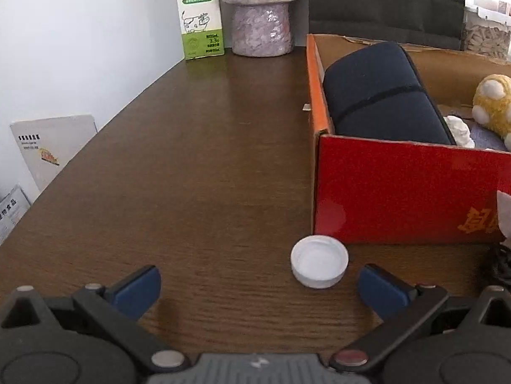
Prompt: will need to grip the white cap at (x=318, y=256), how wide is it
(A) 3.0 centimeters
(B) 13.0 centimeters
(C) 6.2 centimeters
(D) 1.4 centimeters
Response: A

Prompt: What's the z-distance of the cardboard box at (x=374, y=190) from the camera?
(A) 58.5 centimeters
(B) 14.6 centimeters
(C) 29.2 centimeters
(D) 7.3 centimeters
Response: B

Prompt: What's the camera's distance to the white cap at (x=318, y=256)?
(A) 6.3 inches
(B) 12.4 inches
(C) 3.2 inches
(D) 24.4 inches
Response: A

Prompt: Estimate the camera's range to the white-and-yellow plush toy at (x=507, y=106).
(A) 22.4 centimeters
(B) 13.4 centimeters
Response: A

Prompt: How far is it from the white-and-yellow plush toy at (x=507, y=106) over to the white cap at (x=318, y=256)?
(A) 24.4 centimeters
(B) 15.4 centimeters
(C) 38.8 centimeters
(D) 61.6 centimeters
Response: A

